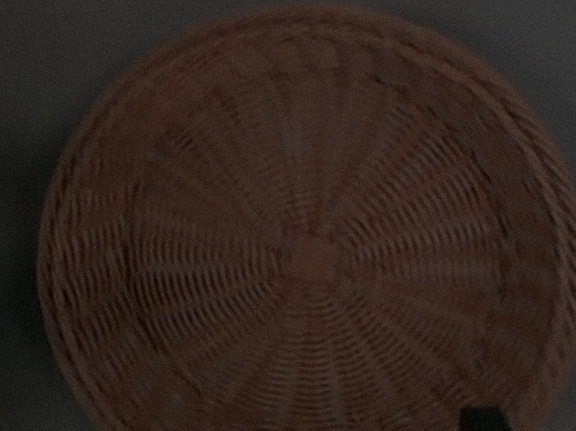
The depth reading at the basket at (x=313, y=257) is 50.8 cm.
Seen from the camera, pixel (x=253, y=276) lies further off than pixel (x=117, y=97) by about 7.0 cm.
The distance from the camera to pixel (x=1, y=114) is 50.9 cm.
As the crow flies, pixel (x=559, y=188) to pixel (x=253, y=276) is 18.2 cm.
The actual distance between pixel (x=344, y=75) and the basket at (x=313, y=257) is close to 10.9 cm.
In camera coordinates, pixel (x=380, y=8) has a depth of 47.4 cm.
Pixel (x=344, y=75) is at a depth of 47.0 cm.
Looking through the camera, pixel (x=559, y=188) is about 43.8 cm away.
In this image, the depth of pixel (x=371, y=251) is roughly 50.4 cm.
